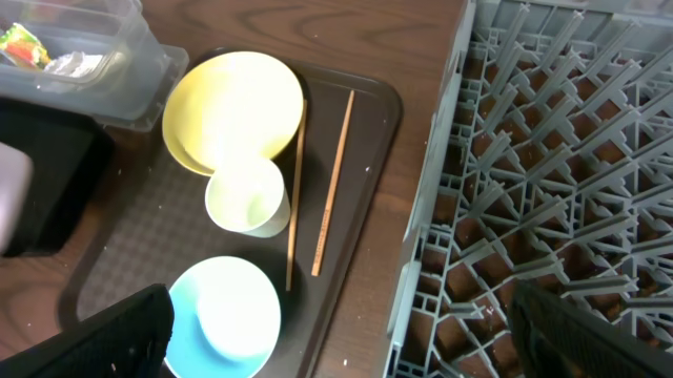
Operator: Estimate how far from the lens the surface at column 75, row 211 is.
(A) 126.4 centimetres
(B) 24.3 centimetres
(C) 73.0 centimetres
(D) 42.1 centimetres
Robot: D
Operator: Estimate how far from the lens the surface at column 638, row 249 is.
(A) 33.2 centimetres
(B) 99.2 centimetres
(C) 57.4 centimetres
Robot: A
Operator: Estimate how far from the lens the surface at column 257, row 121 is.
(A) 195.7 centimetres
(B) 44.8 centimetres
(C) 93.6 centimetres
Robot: B
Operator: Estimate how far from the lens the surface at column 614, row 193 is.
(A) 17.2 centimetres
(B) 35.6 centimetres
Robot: B
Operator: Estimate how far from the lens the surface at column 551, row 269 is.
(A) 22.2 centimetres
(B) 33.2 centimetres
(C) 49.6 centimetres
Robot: B
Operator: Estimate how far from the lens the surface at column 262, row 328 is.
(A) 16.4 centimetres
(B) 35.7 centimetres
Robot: B
